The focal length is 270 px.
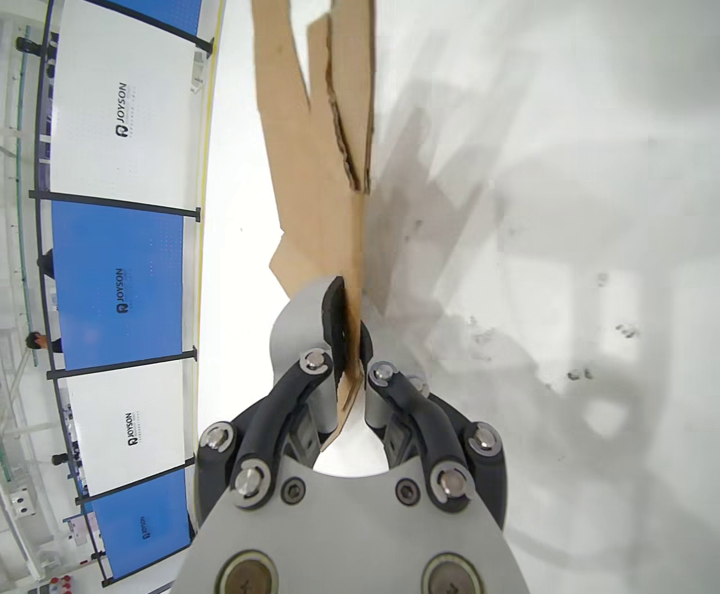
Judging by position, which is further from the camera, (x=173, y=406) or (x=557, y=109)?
(x=173, y=406)

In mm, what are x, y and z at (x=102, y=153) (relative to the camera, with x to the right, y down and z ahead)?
(-1872, -1138, 1885)

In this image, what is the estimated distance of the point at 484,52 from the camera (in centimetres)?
10.7

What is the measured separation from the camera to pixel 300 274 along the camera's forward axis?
18.2 cm

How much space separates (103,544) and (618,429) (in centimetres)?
427.0

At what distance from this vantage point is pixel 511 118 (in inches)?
4.02

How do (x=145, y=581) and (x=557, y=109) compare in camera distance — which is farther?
(x=145, y=581)

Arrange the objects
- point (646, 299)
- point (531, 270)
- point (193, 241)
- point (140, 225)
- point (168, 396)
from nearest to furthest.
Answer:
point (646, 299)
point (531, 270)
point (140, 225)
point (193, 241)
point (168, 396)

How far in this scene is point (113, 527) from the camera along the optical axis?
2446mm

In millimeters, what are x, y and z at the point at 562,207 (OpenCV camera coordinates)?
(75, -34, 92)

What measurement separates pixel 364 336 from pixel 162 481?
3.835 m

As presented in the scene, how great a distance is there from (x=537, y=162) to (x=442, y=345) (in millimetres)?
83

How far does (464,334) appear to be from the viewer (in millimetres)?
120

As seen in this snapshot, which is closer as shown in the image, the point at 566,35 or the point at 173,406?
the point at 566,35

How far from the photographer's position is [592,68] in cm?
8.2

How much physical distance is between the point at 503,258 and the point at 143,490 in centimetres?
388.6

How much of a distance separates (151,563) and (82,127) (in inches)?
171.52

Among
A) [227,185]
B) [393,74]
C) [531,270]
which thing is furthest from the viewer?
[227,185]

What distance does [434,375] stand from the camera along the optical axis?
13.1 cm

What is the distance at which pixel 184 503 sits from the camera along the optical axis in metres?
2.939

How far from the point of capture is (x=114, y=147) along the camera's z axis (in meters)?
1.921

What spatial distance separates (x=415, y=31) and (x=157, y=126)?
110.26 inches

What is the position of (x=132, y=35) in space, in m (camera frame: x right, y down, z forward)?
(-1.627, -2.008, 1.766)
